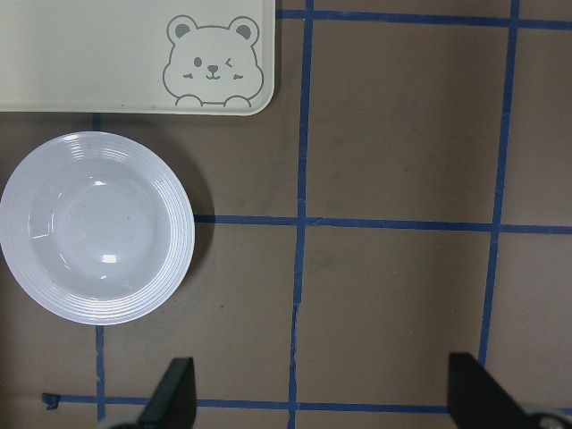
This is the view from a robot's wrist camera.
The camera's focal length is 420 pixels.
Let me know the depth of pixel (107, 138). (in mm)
Around 455 millimeters.
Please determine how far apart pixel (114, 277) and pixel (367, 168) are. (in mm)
Around 331 millimeters.
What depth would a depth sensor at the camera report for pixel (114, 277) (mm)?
Around 499 millimeters.
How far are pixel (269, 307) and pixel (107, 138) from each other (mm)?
Around 272 millimeters.
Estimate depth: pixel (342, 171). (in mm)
Around 497 millimeters.
